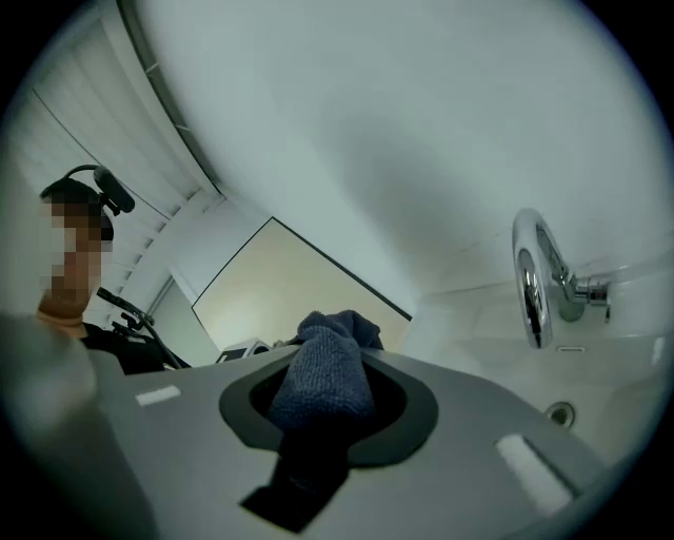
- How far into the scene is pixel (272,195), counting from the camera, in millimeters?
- approx. 840 millimeters
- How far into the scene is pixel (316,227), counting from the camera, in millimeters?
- approx. 789 millimeters
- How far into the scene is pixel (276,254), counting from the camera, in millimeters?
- approx. 1033 millimeters
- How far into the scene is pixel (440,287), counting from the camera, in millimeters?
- approx. 480 millimeters
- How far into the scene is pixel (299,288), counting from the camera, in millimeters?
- approx. 945 millimeters
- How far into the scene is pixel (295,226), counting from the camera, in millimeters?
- approx. 994 millimeters
